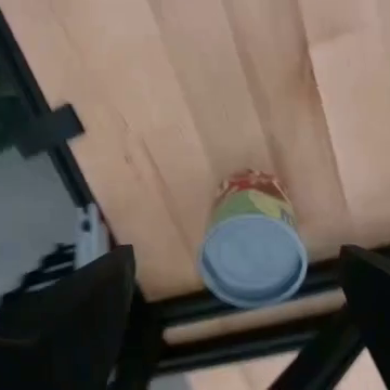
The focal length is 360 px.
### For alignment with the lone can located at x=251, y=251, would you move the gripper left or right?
Right

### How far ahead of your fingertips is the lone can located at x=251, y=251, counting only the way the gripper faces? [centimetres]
10.7 centimeters

